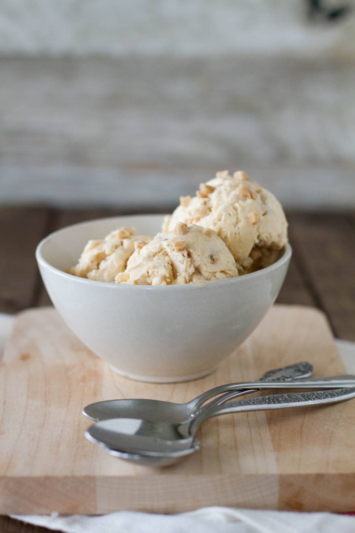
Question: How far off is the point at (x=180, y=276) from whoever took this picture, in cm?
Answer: Estimated at 40.3 centimeters.

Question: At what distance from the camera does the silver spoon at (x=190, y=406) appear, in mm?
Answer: I'd estimate 396 millimeters.

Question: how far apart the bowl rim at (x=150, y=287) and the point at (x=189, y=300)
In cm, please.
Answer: Somewhere around 2.0 centimeters.

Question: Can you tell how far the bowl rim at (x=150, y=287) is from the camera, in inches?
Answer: It's 15.3 inches away.

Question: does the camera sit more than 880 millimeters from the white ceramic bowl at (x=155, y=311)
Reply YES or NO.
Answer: NO.

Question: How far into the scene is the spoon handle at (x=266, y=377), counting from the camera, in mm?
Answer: The depth is 437 millimeters.

